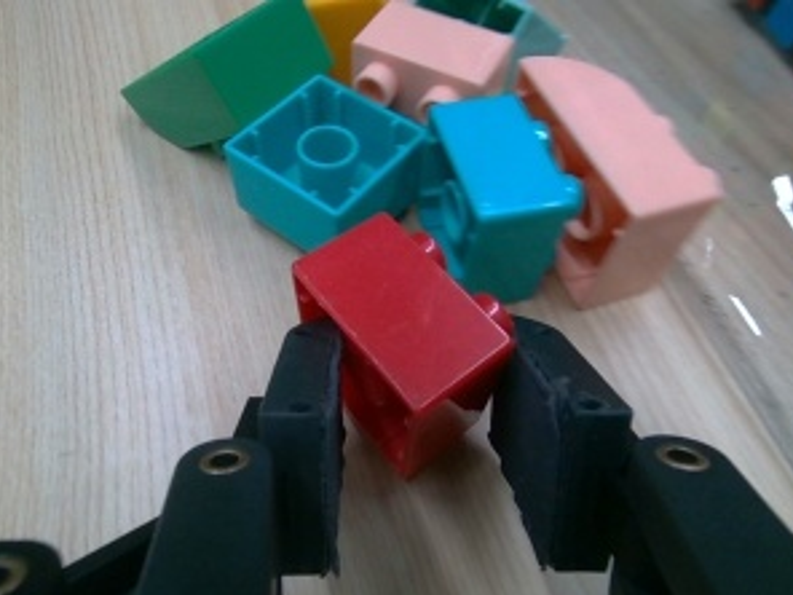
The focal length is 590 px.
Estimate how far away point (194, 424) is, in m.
0.12
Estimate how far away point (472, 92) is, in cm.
12.4
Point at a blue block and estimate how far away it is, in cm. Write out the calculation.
Position in the image: (322, 159)
Endpoints: (258, 218), (396, 115)
Size in pixels = √((396 − 258)² + (218 − 115)²) = 172 px
Actual size ≈ 3.8 cm
Distance from the camera = focal length × actual size ÷ size in pixels = 590 × 3.8 ÷ 172 = 13.0 cm
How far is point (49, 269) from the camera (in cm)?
13.4
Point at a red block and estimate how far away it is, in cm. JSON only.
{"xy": [429, 344], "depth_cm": 8.0}
